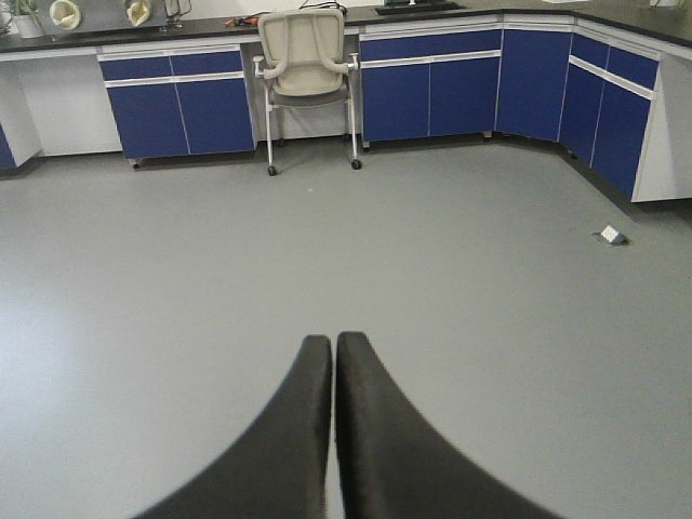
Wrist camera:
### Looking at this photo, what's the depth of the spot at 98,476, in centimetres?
129.4 centimetres

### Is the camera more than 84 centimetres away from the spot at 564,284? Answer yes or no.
yes

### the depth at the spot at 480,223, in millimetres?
2278 millimetres

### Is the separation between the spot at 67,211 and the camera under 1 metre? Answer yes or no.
no

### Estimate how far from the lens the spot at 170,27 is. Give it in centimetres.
301.4 centimetres

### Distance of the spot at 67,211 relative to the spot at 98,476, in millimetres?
1781 millimetres

